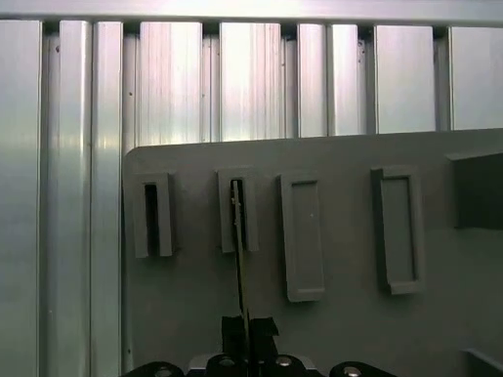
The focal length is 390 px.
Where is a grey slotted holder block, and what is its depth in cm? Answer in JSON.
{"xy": [479, 294], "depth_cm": 18.8}
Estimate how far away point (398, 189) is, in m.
0.179
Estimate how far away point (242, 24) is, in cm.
19.6
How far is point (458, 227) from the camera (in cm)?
18.8
